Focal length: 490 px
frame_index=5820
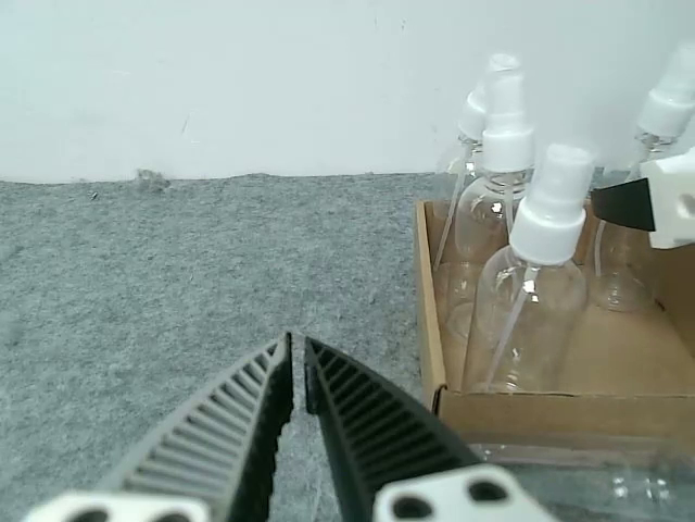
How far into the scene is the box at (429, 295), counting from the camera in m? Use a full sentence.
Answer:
From the lens, the box at (429, 295) is about 0.277 m away.
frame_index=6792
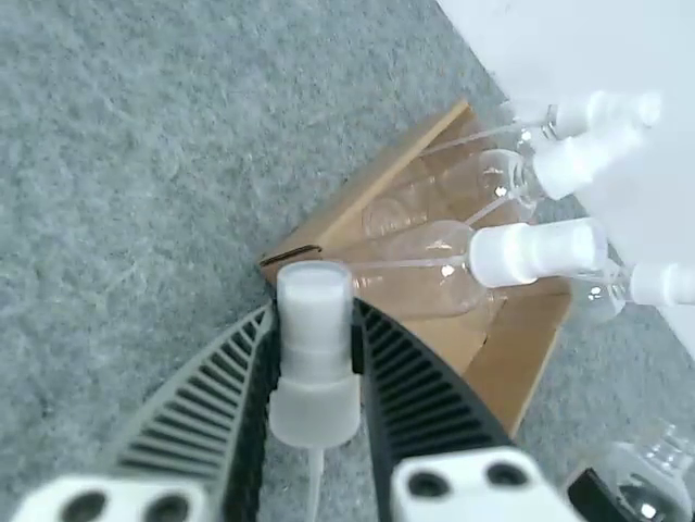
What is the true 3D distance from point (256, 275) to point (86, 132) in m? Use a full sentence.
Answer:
The distance of point (256, 275) from point (86, 132) is about 0.093 m.
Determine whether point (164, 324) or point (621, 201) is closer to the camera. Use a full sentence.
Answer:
Checking point (164, 324) against point (621, 201), the one with less depth is point (164, 324).
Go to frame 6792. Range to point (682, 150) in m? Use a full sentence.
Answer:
The camera depth at point (682, 150) is 0.477 m.
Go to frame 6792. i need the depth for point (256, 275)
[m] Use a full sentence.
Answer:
Looking through the camera, point (256, 275) is about 0.234 m away.
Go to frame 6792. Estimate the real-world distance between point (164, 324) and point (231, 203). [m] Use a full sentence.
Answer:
From point (164, 324) to point (231, 203) it is 0.066 m.
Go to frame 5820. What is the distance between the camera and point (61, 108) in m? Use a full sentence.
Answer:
Relative to the camera, point (61, 108) sits at a depth of 0.536 m.
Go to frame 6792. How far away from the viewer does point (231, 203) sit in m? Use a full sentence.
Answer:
In camera coordinates, point (231, 203) has a depth of 0.234 m.
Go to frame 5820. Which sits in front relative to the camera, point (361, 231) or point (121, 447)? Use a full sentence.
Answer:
Between point (121, 447) and point (361, 231), the nearer to the camera turns out to be point (121, 447).
